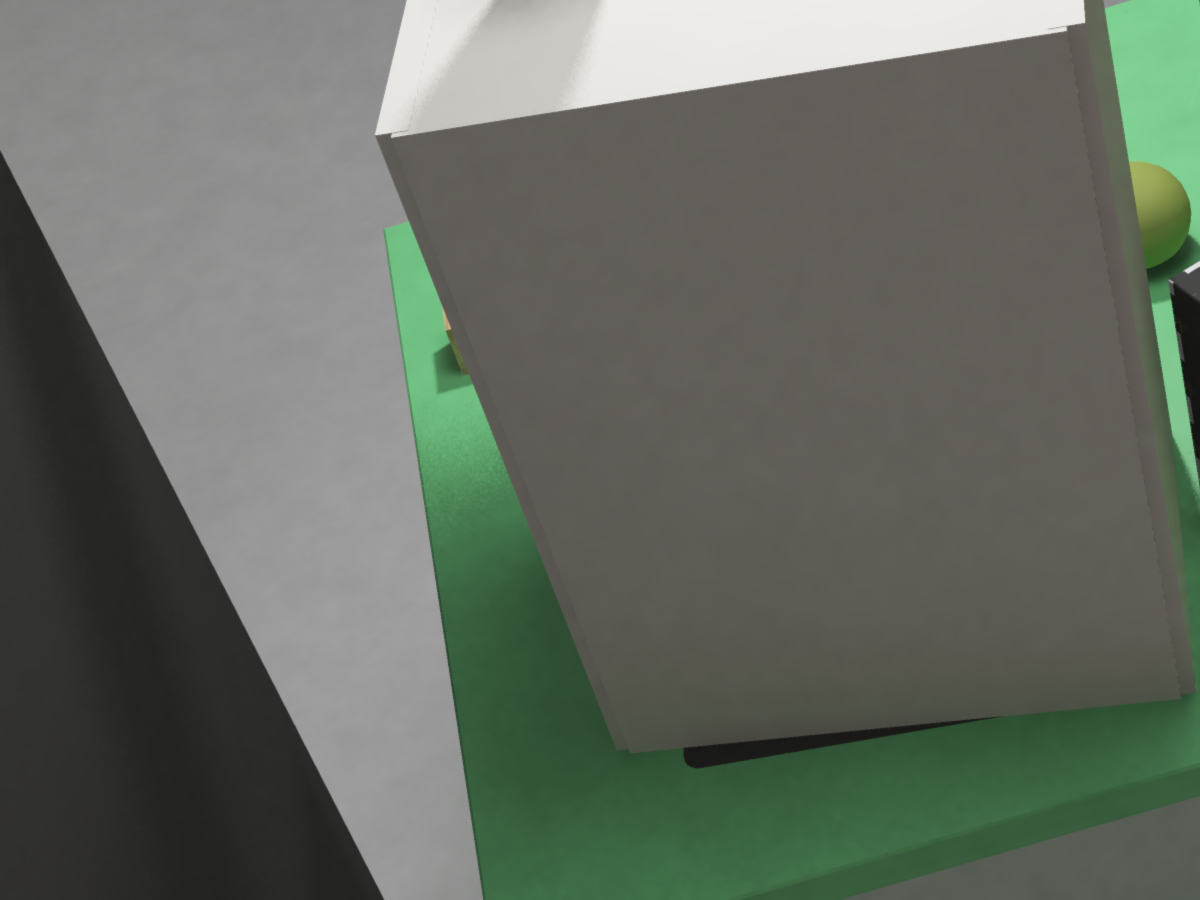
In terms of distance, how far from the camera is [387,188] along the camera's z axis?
3724 mm

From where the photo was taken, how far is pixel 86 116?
4055 millimetres

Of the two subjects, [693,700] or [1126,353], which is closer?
[1126,353]

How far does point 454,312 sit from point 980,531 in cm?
32.6

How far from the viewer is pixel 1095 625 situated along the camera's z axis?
5.182 feet

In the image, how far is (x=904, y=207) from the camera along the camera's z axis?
1375 mm

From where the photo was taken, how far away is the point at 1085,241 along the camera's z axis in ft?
4.527

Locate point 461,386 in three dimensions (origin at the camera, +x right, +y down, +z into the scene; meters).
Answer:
(-0.102, -0.047, 1.997)

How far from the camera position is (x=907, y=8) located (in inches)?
52.65

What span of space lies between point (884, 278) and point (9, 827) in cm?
62.5

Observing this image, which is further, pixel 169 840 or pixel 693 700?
pixel 169 840

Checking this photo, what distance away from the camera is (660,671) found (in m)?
1.642

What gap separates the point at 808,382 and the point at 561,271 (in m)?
0.150

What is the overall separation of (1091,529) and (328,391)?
6.619 feet

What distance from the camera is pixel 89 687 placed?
187.7 centimetres

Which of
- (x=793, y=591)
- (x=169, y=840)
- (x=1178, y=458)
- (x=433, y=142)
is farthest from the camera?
(x=169, y=840)

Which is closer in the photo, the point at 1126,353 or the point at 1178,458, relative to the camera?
the point at 1126,353

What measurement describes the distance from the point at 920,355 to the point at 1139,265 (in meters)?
0.207

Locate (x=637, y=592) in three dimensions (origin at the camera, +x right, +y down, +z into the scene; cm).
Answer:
(2.2, 8.4, 159.4)

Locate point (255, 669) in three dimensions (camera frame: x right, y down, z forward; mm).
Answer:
(-309, 197, 2432)

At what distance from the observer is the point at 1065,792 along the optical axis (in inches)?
62.60

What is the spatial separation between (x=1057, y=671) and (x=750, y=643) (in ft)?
0.600

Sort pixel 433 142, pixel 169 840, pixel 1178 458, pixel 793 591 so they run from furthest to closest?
pixel 169 840
pixel 1178 458
pixel 793 591
pixel 433 142
